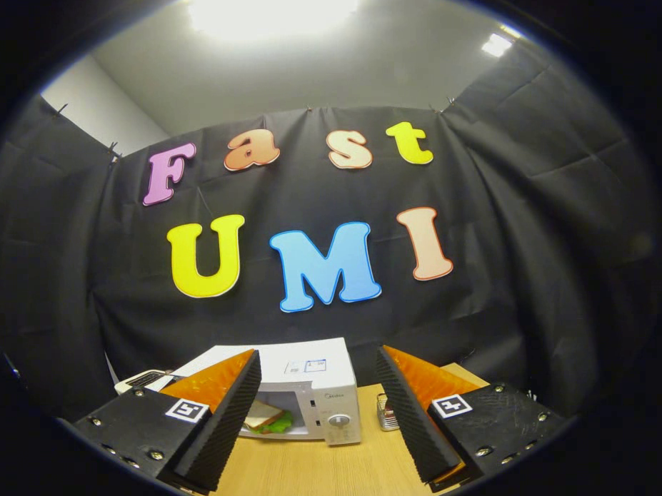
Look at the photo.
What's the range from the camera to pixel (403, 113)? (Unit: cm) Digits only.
93
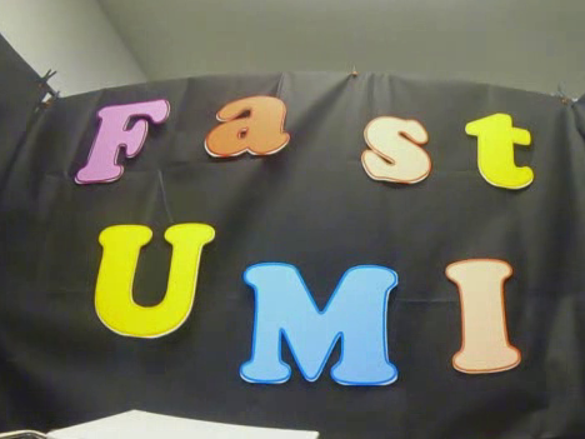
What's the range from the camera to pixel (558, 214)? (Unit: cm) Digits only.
87
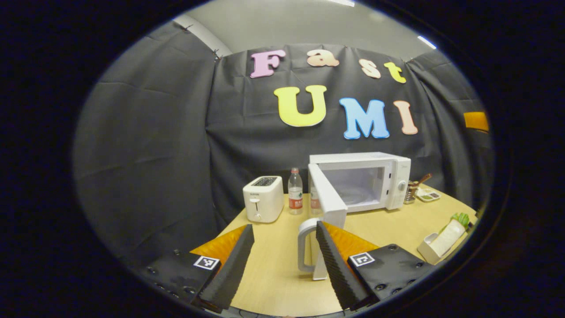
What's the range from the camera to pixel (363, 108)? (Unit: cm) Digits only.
81
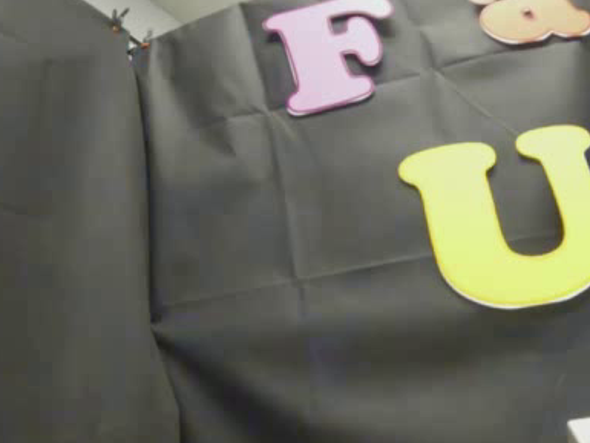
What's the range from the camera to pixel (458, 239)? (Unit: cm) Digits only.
79
